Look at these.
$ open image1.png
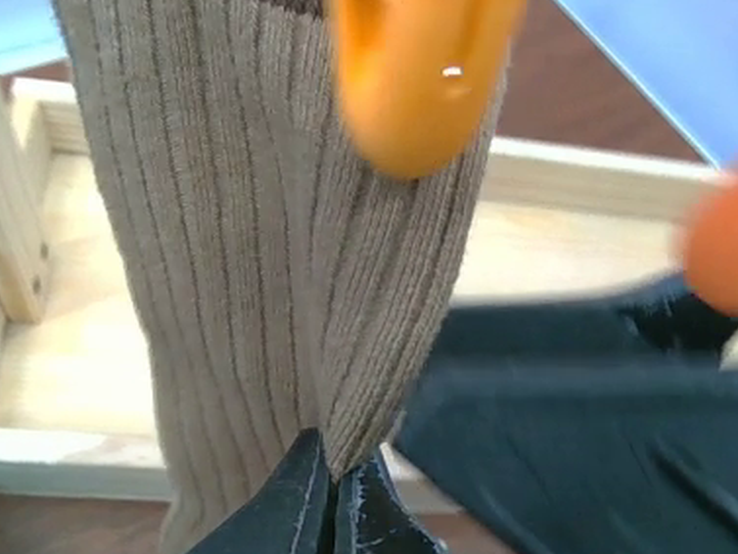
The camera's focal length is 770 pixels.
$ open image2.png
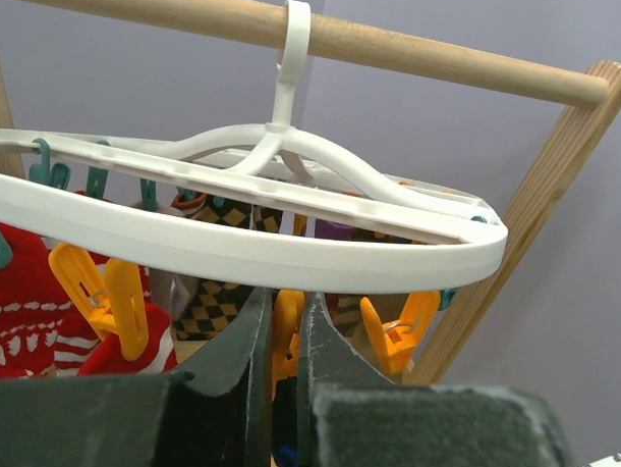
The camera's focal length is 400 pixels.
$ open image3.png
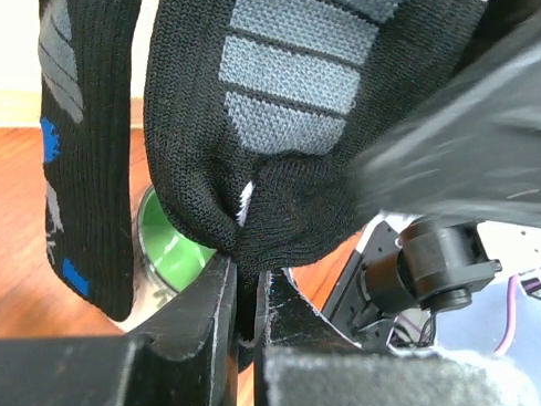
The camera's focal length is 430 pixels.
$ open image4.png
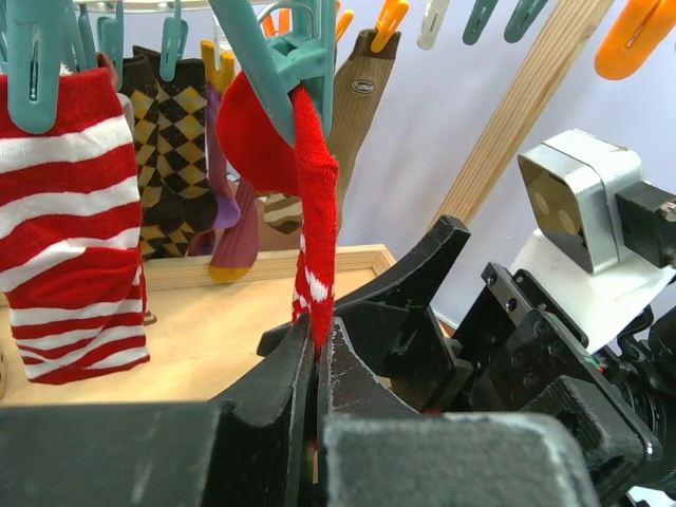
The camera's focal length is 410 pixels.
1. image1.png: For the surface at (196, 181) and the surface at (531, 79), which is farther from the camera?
the surface at (531, 79)
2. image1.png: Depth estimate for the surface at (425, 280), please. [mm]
104 millimetres
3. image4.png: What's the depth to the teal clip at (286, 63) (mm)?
108 millimetres
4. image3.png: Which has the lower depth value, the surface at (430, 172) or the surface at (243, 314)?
the surface at (430, 172)
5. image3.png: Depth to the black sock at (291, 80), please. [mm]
113 millimetres
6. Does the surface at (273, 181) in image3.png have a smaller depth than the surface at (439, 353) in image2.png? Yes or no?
yes
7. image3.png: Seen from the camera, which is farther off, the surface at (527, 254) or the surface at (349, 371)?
the surface at (527, 254)
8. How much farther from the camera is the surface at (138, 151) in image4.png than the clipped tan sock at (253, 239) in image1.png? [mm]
317 millimetres
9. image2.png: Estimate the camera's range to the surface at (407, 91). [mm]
663 millimetres
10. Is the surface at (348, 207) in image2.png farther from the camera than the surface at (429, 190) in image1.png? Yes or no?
yes
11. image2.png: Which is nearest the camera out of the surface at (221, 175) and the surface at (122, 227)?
the surface at (122, 227)
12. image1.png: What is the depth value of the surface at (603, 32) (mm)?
739 millimetres
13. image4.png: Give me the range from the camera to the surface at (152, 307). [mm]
543 millimetres
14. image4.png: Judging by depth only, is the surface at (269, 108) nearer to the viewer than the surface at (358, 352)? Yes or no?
yes
